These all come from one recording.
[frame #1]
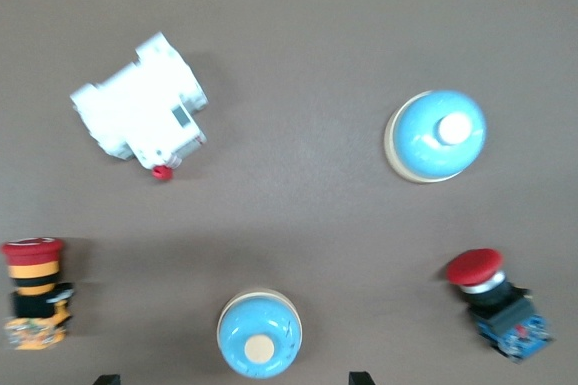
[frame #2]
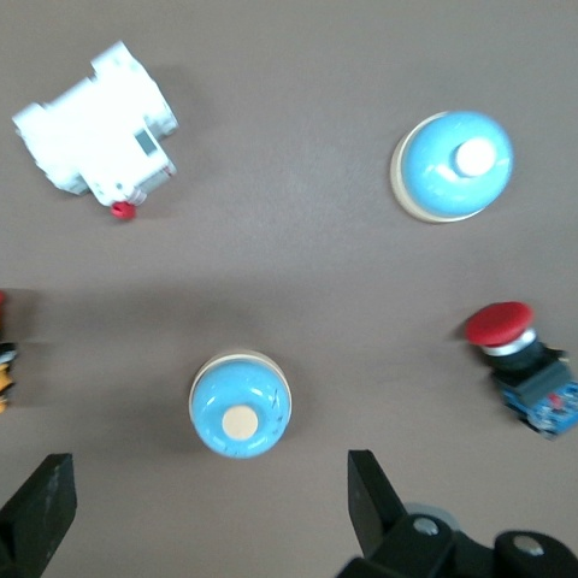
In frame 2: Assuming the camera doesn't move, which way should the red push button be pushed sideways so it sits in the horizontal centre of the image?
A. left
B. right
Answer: A
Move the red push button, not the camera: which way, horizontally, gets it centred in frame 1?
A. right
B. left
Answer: B
